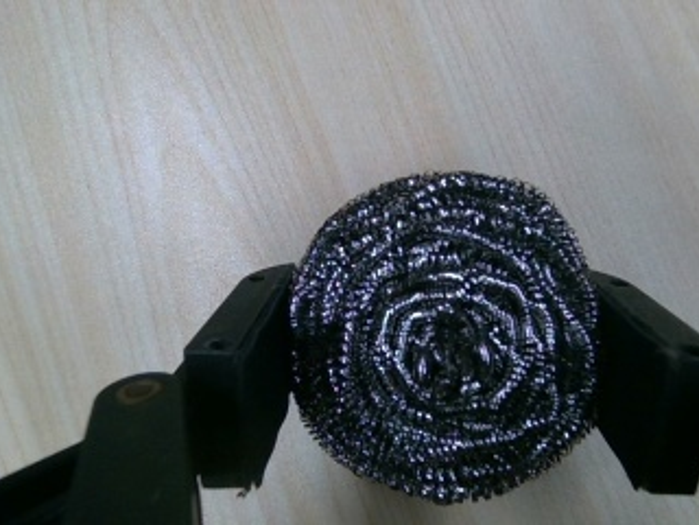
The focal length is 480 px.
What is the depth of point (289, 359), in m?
0.081
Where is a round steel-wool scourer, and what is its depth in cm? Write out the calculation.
Pixel: (444, 300)
Opposite edges: (295, 337), (590, 337)
Size in the image = 590 - 295 = 295 px
Real size ≈ 4.3 cm
Distance = focal length * real size / size in the image = 480 * 4.3 / 295 = 7.0 cm
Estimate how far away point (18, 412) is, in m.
0.117
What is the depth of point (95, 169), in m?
0.120
